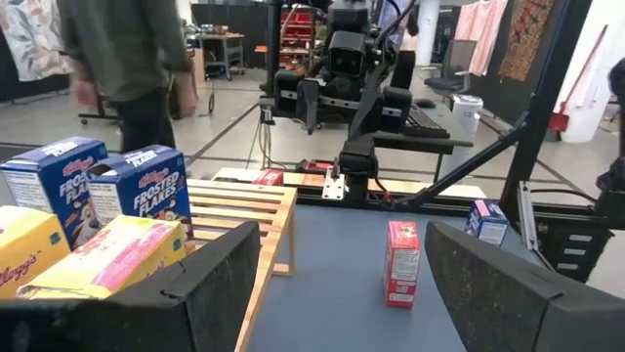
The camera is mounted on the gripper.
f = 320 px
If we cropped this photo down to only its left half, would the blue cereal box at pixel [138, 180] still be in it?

Yes.

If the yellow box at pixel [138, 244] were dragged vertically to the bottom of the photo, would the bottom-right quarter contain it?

No.

